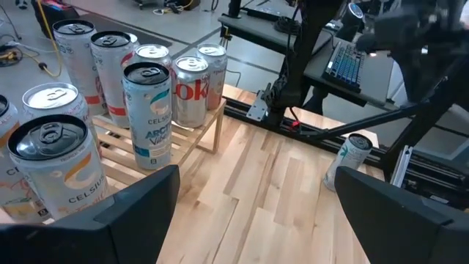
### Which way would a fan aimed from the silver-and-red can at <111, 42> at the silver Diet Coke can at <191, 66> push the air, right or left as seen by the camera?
Right

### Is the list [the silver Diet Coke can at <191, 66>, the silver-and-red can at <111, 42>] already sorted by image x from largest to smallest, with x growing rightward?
Yes

